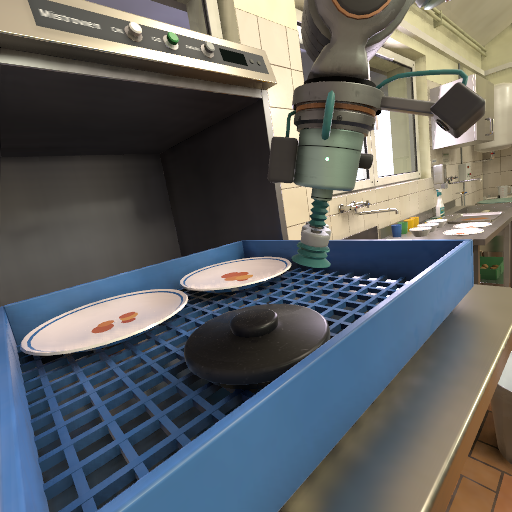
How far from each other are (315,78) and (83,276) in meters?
0.909

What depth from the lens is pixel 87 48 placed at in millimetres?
392

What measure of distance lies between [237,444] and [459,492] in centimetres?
163.5

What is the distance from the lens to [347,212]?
1939mm

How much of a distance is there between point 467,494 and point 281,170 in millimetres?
1648

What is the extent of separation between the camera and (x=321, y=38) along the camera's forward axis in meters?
0.206

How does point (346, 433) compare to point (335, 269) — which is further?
point (335, 269)

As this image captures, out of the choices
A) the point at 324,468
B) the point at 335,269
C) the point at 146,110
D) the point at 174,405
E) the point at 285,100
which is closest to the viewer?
the point at 324,468

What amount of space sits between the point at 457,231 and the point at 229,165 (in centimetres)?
191.7

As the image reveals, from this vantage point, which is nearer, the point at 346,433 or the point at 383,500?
the point at 383,500

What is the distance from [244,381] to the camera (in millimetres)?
233

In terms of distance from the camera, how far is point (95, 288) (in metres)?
0.525

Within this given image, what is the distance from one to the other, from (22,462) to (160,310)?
330 millimetres

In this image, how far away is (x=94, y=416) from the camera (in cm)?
25.5

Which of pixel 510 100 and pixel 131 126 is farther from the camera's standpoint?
pixel 510 100

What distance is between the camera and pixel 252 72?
58.3 centimetres

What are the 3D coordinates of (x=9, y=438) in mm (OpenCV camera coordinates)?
(-123, 91, 147)

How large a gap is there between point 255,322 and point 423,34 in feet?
10.959

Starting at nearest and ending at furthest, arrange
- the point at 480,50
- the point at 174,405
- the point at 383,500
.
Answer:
the point at 383,500, the point at 174,405, the point at 480,50

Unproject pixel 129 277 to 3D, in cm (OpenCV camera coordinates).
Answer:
(-24.1, 4.1, 56.3)

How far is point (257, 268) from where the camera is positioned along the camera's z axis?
637 mm

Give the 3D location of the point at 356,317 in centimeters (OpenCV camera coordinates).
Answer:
(12.2, 7.5, 35.9)

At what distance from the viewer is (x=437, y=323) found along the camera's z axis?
30.8cm
